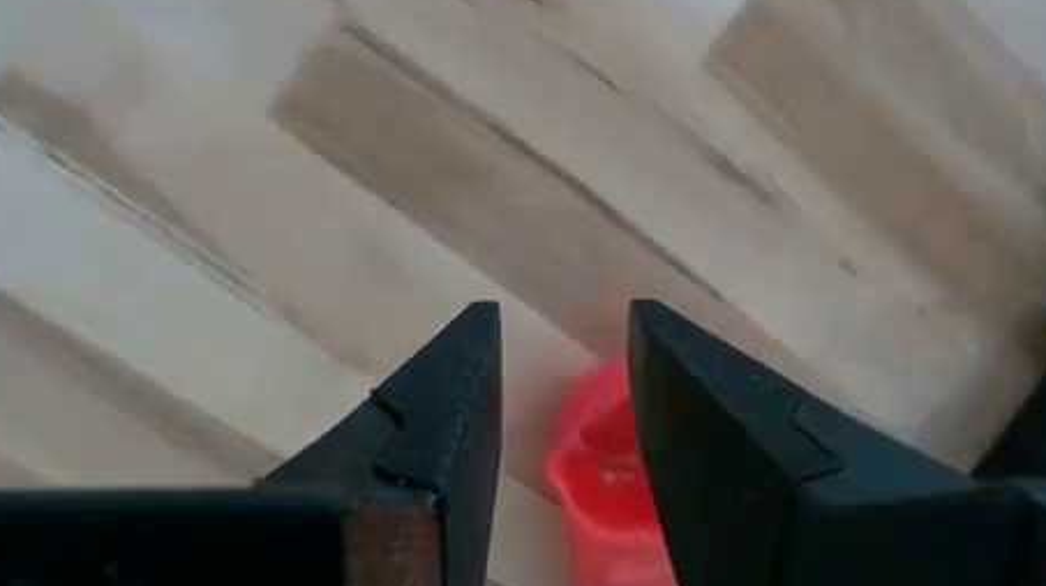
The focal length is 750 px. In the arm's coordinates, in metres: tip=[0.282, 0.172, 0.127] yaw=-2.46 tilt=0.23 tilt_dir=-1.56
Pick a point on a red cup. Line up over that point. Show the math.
Red cup: at (596, 474)
Going straight down, the gripper lands at: (471, 185)
Offset right in the picture ≈ 0.037 m
Offset up in the picture ≈ -0.092 m
Picture right, in the arm's axes = (cos(yaw), sin(yaw)) = (cos(-2.46), sin(-2.46)) = (-0.777, -0.630)
Picture up, in the arm's axes = (-sin(yaw), cos(yaw)) = (0.630, -0.777)
Move = offset right × picture right + offset up × picture up = 0.037 × (-0.777, -0.630) + (-0.092) × (0.630, -0.777) = (-0.087, 0.048) m
Target = tip + move = (0.282, 0.172) + (-0.087, 0.048) = (0.195, 0.220) m
Length of the move = √((-0.087)² + 0.048²) = 0.099 m
Lined up to begin with (within 0.02 m)? 0.099 ≥ 0.02, so no
